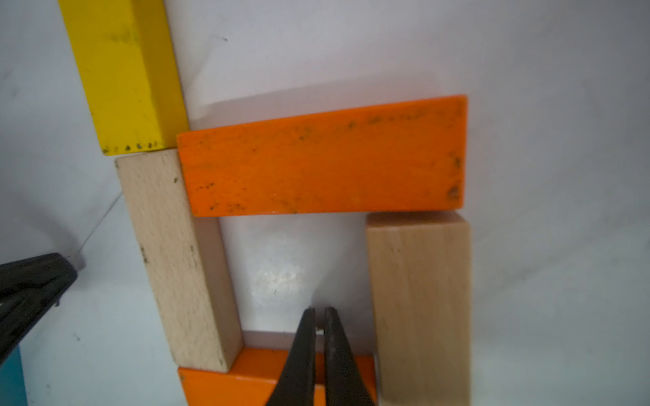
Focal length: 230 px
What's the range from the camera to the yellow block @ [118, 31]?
approximately 73 mm
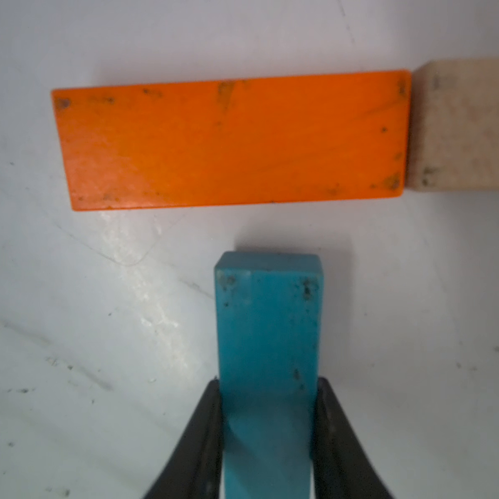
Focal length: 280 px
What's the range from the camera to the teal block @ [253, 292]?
approximately 72 mm
